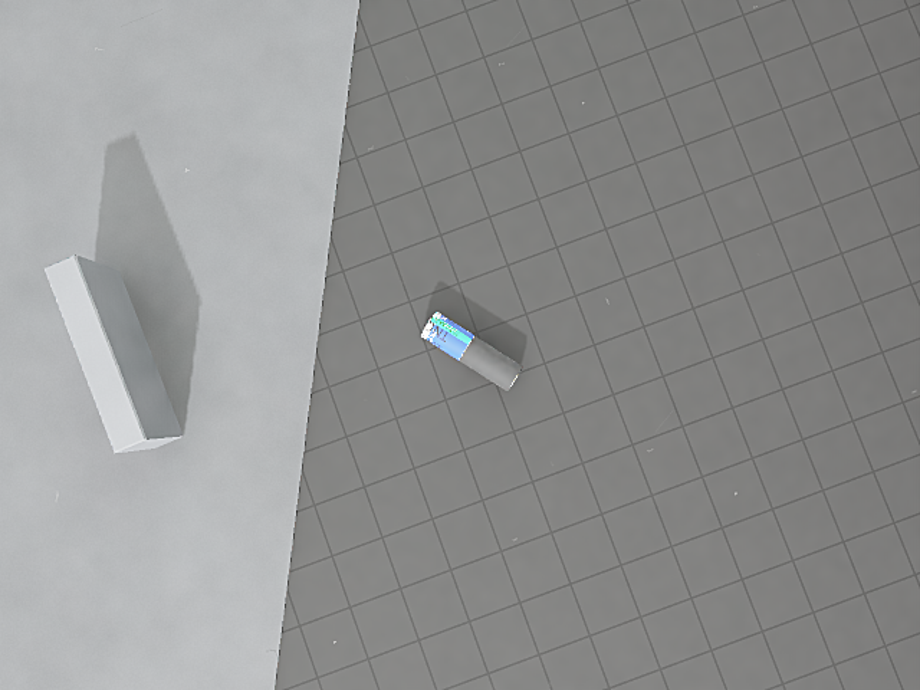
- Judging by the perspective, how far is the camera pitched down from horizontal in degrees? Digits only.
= 86
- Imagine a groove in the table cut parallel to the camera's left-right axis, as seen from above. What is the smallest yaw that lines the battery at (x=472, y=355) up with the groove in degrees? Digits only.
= 33
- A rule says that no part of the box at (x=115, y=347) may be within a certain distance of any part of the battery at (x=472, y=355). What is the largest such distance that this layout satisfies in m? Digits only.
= 0.13
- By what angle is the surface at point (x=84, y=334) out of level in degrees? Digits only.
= 0
